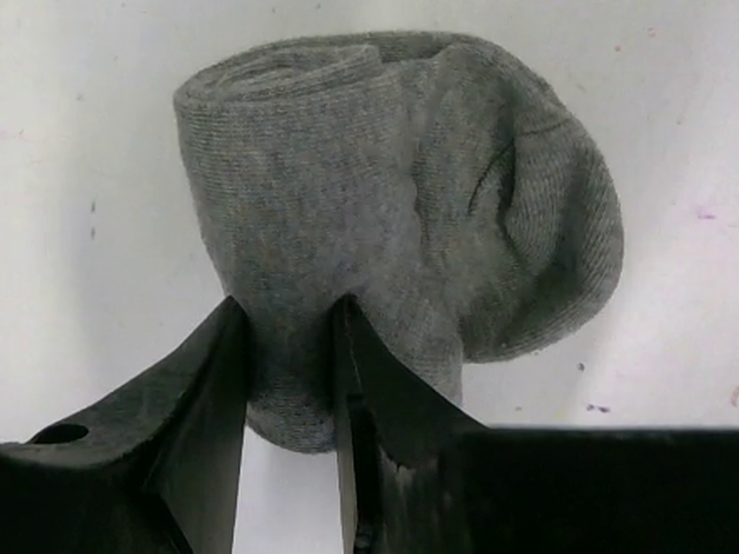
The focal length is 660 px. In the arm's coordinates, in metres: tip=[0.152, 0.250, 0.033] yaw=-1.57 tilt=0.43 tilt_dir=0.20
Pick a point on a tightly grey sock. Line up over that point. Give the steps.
Tightly grey sock: pixel (406, 172)
Spot straight below the gripper: (290, 310)
Error right in the picture ≈ 0.025 m
Error up in the picture ≈ 0.034 m
Picture right, in the arm's axes = (cos(yaw), sin(yaw)) = (cos(-1.57), sin(-1.57)) = (0.001, -1.000)
Picture up, in the arm's axes = (-sin(yaw), cos(yaw)) = (1.000, 0.001)
Move = error right · picture right + error up · picture up = 0.025 · (0.001, -1.000) + 0.034 · (1.000, 0.001) = (0.034, -0.025) m
Target = tip + move = (0.152, 0.250) + (0.034, -0.025) = (0.186, 0.225) m
Length of the move = √(0.034² + (-0.025)²) = 0.042 m
Already lined up (within 0.02 m)? 0.042 ≥ 0.02, so no
